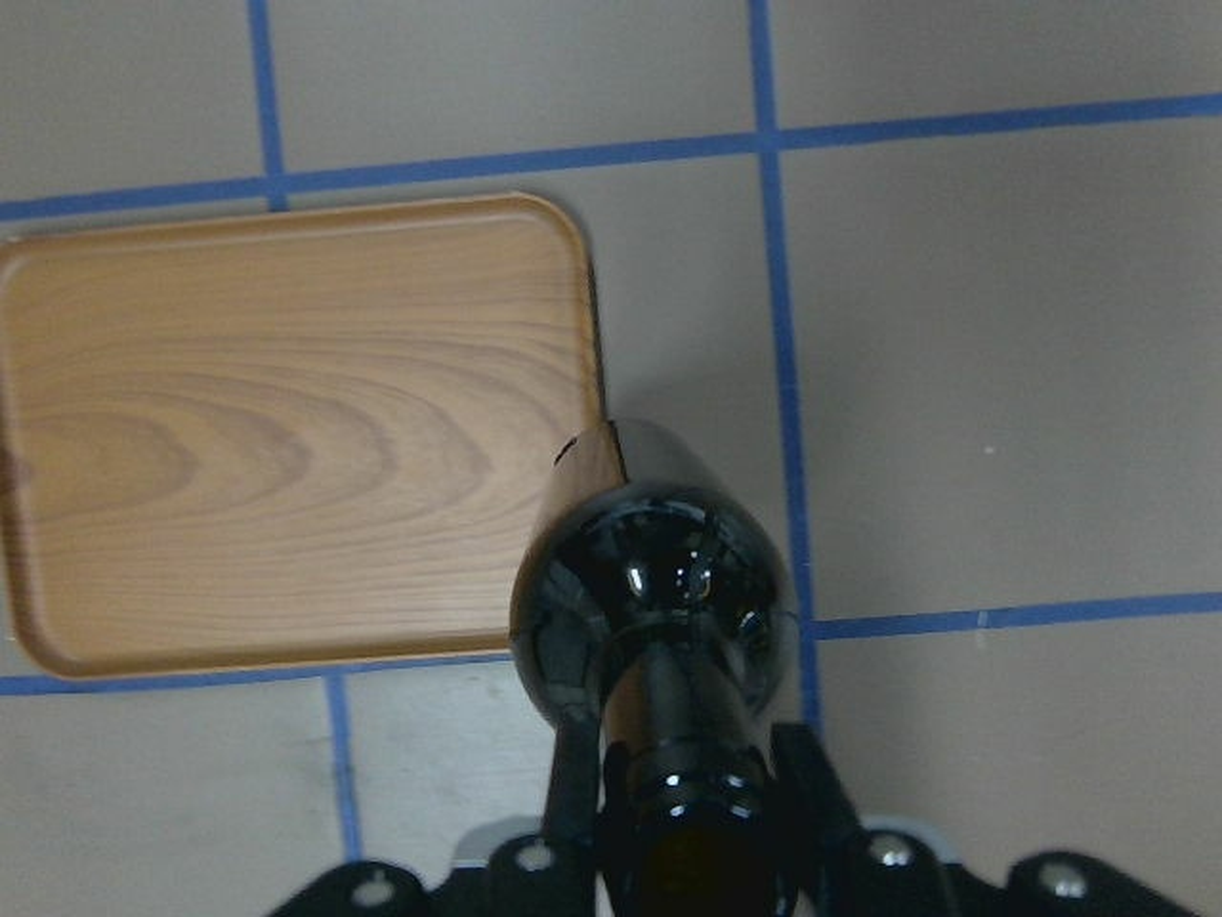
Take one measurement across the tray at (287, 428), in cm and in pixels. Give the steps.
Actual size ≈ 21.7 cm
Edge pixels: (283, 214), (316, 662)
Size in pixels = √((316 − 283)² + (662 − 214)²) = 449 px
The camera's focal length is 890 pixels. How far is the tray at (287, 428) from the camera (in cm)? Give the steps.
Distance from the camera = focal length × actual size / size in pixels = 890 × 21.7 / 449 = 43.0 cm
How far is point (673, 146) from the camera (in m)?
0.417
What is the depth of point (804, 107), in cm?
41.4
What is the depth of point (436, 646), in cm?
43.6
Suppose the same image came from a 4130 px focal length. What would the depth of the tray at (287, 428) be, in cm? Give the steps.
Distance from the camera = focal length × actual size / size in pixels = 4130 × 21.7 / 449 = 199.6 cm
